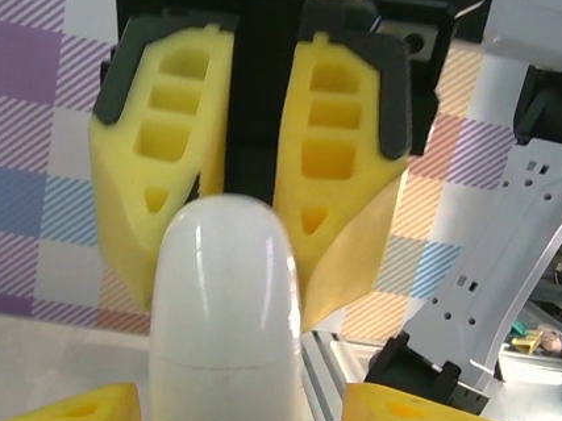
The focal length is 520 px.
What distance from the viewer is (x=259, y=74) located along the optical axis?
0.478ft

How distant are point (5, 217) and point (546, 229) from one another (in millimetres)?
608

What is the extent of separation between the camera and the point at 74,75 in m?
0.62

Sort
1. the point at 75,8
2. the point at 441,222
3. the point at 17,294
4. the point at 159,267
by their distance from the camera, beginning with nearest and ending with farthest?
the point at 159,267
the point at 75,8
the point at 17,294
the point at 441,222

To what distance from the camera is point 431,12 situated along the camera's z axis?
0.15m

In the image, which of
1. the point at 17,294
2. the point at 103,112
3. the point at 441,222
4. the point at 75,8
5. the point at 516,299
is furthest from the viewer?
the point at 441,222

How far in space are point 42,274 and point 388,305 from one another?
0.49 meters

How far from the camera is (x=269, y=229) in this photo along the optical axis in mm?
78

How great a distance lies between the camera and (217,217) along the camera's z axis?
0.08m

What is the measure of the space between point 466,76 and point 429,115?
0.60 m

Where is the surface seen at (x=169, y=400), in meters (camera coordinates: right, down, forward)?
(-0.015, 0.026, 0.069)

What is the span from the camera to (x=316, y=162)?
10.6 centimetres

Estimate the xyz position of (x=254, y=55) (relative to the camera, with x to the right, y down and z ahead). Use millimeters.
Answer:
(-7, -43, 143)

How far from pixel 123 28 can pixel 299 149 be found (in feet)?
0.24

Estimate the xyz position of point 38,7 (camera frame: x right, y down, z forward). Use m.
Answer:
(-0.286, -0.241, 0.589)

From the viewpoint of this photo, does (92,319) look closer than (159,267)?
No

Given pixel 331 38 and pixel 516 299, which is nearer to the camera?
pixel 331 38

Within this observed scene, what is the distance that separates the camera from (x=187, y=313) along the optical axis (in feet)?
0.23

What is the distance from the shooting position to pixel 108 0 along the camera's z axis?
60.1 cm

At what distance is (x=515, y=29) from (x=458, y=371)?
0.24m

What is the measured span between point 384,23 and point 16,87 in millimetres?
586

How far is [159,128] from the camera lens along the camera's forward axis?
0.10 meters

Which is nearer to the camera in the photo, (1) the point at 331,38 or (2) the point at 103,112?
(2) the point at 103,112
